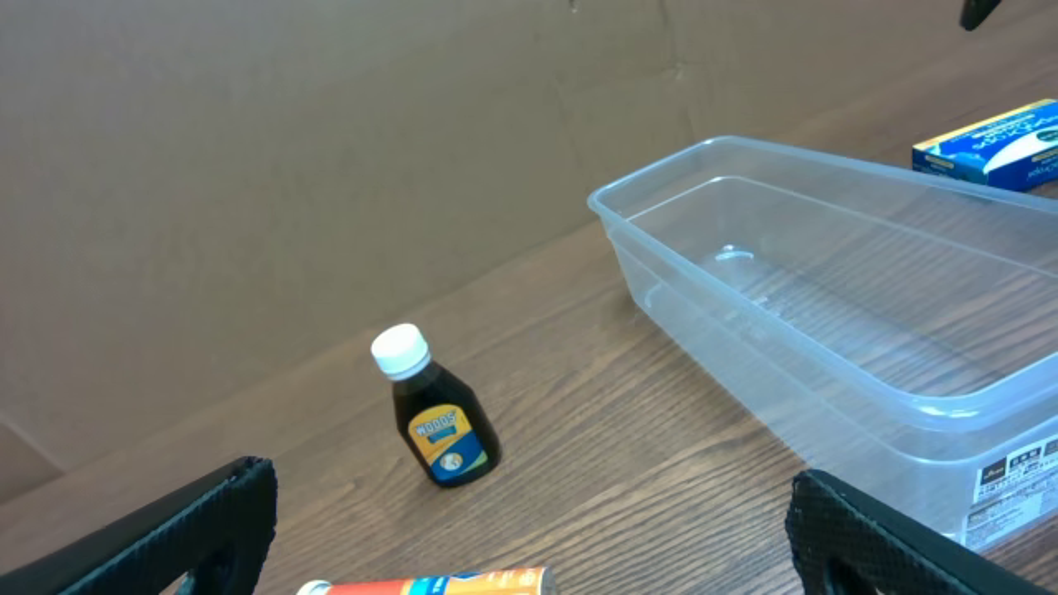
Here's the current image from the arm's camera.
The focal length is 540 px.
- Can I get the width of the bottle @ x=447, y=430? In cm, please. Roughly is fine.
- 5 cm
- Depth reading at the container @ x=847, y=278? In cm, please. Roughly is fine.
- 37 cm
- The container @ x=847, y=278 and the bottle @ x=447, y=430: distance? In cm, please. Roughly is fine.
- 29 cm
